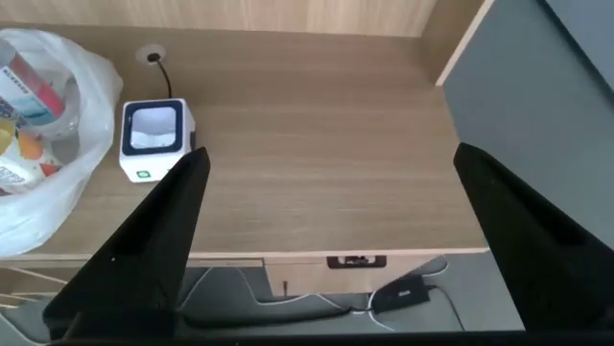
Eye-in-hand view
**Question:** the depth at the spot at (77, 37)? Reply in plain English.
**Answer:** The camera sees the spot at (77, 37) at a depth of 0.632 meters.

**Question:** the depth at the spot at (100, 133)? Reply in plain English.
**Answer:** The camera sees the spot at (100, 133) at a depth of 0.482 meters.

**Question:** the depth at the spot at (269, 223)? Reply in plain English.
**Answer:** The camera sees the spot at (269, 223) at a depth of 0.481 meters.

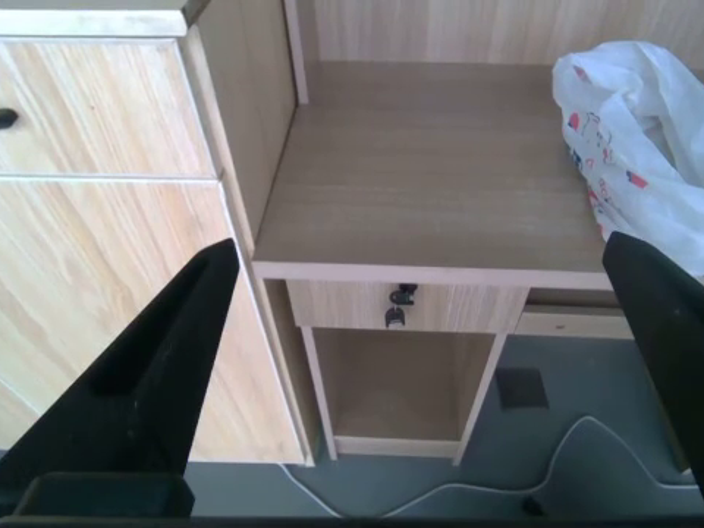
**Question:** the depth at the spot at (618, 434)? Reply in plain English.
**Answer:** The camera sees the spot at (618, 434) at a depth of 1.079 meters.

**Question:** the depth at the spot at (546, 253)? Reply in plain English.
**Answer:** The camera sees the spot at (546, 253) at a depth of 0.531 meters.

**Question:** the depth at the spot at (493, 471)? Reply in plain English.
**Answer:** The camera sees the spot at (493, 471) at a depth of 1.049 meters.

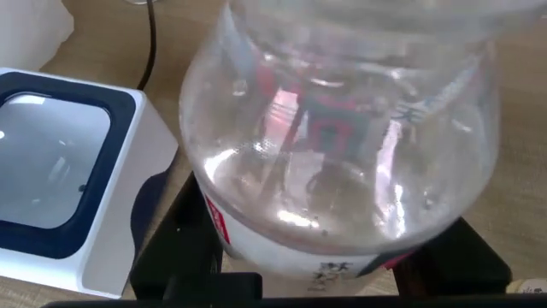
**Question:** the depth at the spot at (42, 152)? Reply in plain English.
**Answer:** The camera sees the spot at (42, 152) at a depth of 0.148 meters.

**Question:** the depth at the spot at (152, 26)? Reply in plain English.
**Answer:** The camera sees the spot at (152, 26) at a depth of 0.272 meters.

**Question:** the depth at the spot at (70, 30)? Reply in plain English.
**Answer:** The camera sees the spot at (70, 30) at a depth of 0.258 meters.

